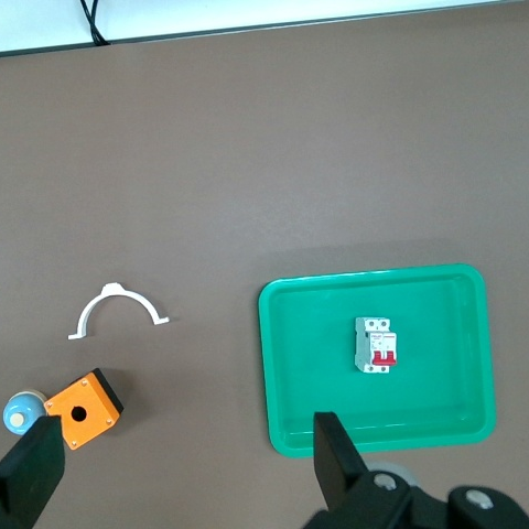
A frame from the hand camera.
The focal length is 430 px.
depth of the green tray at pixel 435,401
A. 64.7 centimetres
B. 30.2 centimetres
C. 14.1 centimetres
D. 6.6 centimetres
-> A
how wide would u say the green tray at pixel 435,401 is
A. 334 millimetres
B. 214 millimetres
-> A
